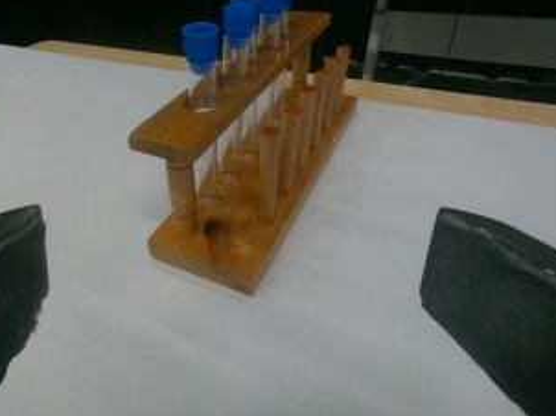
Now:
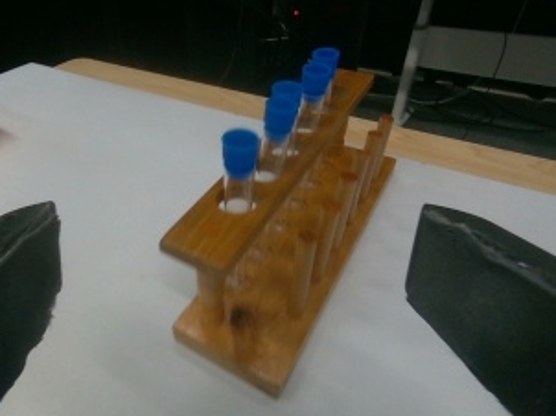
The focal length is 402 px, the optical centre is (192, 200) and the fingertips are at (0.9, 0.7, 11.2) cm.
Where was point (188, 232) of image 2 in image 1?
[155, 128]
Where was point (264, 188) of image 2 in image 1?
[227, 92]
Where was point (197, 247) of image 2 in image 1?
[165, 137]
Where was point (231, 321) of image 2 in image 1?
[204, 231]
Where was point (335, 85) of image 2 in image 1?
[294, 21]
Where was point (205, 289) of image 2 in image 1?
[176, 192]
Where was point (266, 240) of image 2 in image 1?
[235, 165]
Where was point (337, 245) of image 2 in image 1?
[303, 164]
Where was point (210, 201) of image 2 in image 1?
[177, 106]
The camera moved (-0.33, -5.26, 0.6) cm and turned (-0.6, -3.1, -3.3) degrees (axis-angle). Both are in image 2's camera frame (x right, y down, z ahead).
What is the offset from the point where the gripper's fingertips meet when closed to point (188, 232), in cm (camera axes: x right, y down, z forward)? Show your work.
Match in image 1: (155, 128)
Lens distortion: small
Corrected for the turn = (155, 128) rotated by (0.6, 3.1, 3.3) degrees = (181, 123)
Disparity in y = 123 - 232 = -109 px
Pixels from centre = 123 - 200 = -77 px
Depth = (focal length * move down - pixels from centre * move ahead) / disparity = (402 * (-5.26) - (-77) * 0.6) / (-109) = (-2114.52 - (-46.2)) / (-109) = -2068.32 / (-109) = 19.0 cm
Right of the camera = (x - centre x) * depth / focal length = (188 - 192) * 19.0 / 402 = -0.2 cm
Down from the camera = (y - centre y) * depth / focal length = (232 - 200) * 19.0 / 402 = 1.5 cm
Offset = (right, down, depth) - fingertips = (-0.2, 1.5, 19.0) - (0.9, 0.7, 11.2) = (-1.1, 0.8, 7.8) cm
Between the fingers? no
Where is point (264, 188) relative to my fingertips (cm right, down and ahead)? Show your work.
Match in image 1: (227, 92)
Lens distortion: small
Corrected for the turn = (227, 92) rotated by (0.6, 3.1, 3.3) degrees = (256, 90)
Disparity in y = 90 - 188 = -98 px
Pixels from centre = 90 - 200 = -110 px
Depth = (focal length * move down - pixels from centre * move ahead) / disparity = (402 * (-5.26) - (-110) * 0.6) / (-98) = (-2114.52 - (-66)) / (-98) = -2048.52 / (-98) = 20.9 cm
Right of the camera = (x - centre x) * depth / focal length = (264 - 192) * 20.9 / 402 = 3.7 cm
Down from the camera = (y - centre y) * depth / focal length = (188 - 200) * 20.9 / 402 = -0.6 cm
Offset = (right, down, depth) - fingertips = (3.7, -0.6, 20.9) - (0.9, 0.7, 11.2) = (2.8, -1.3, 9.7) cm
Between the fingers? no
